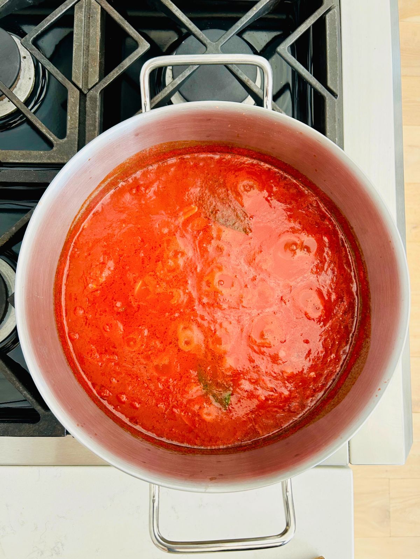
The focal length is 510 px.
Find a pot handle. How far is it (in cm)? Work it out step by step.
Location: (222, 542)
Endpoints: (150, 533), (294, 528)
Span in the image = √((294 − 150)² + (533 − 528)²) = 144 px
Physical span ≈ 11.5 cm
Distance = focal length × physical span / span in the image = 510 × 11.5 / 144 = 40.7 cm
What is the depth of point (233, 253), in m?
0.449
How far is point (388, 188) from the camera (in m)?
0.494
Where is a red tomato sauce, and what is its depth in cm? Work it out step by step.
Location: (211, 298)
Endpoints: (57, 321), (364, 274)
Span in the image = √((364 − 57)² + (321 − 274)²) = 311 px
Physical span ≈ 27.4 cm
Distance = focal length × physical span / span in the image = 510 × 27.4 / 311 = 44.9 cm
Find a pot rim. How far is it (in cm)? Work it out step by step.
Location: (40, 375)
Endpoints: (26, 361), (393, 224)
Span in the image = √((393 − 26)² + (361 − 224)²) = 392 px
Physical span ≈ 30.9 cm
Distance = focal length × physical span / span in the image = 510 × 30.9 / 392 = 40.2 cm
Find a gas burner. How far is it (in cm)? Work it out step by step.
Location: (212, 75)
Endpoints: (165, 77), (259, 69)
Span in the image = √((259 − 165)² + (77 − 69)²) = 94 px
Physical span ≈ 9.0 cm
Distance = focal length × physical span / span in the image = 510 × 9.0 / 94 = 48.8 cm
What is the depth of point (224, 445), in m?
0.454
